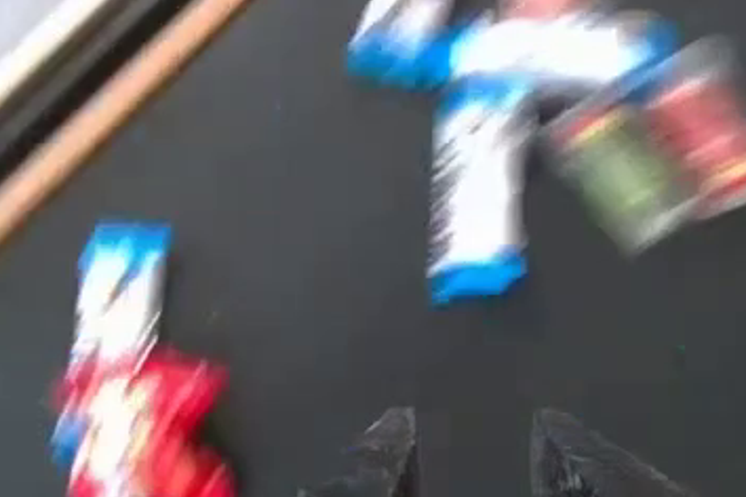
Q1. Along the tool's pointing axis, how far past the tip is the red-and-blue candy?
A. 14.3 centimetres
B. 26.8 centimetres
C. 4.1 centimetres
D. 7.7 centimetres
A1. A

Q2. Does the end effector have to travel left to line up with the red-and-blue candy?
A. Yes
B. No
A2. A

